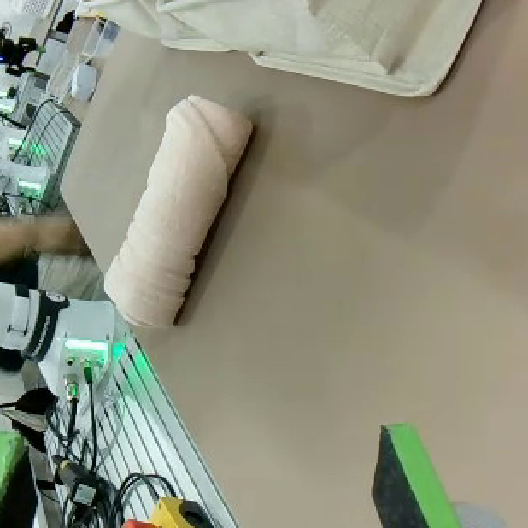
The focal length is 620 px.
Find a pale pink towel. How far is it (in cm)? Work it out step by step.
Pixel: (147, 281)
Endpoints: (129, 321), (216, 105)
Span in the image = √((216 - 129)² + (321 - 105)²) = 233 px
Physical span ≈ 21.1 cm
Distance from the camera = focal length × physical span / span in the image = 620 × 21.1 / 233 = 56.1 cm
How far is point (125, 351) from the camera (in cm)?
104.5
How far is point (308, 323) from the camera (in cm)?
42.2
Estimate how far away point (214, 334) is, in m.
0.528
